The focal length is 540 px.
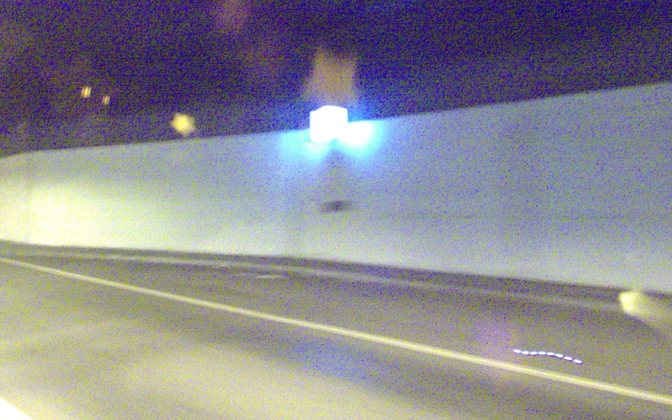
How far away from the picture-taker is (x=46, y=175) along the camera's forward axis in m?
16.3

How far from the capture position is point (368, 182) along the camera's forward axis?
34.7 feet

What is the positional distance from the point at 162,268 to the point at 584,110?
8133 millimetres

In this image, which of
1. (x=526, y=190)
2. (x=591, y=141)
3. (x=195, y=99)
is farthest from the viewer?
(x=195, y=99)

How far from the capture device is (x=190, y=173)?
13.5m

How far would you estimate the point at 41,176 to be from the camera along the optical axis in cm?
1633

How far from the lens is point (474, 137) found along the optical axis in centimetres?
903

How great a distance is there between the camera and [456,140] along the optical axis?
9.25 m

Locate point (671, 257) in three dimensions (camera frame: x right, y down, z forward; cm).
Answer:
(446, 62, 711)

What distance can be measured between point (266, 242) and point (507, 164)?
19.4 feet

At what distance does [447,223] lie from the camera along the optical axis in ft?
30.8

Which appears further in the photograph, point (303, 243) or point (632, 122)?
point (303, 243)

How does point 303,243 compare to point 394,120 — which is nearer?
point 394,120

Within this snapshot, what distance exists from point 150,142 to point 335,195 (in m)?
5.86

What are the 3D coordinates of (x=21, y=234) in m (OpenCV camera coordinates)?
(-9.86, 0.72, 17.17)

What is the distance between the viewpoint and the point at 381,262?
33.4 feet

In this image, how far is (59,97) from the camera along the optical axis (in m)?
15.9

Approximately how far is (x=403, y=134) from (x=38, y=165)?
12082mm

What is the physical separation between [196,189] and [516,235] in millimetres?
8031

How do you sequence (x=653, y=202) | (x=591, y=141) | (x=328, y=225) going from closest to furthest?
(x=653, y=202) → (x=591, y=141) → (x=328, y=225)

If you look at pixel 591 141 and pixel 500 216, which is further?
pixel 500 216

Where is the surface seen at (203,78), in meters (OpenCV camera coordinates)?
(-3.24, -3.17, 13.21)

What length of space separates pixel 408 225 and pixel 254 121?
4.74 metres
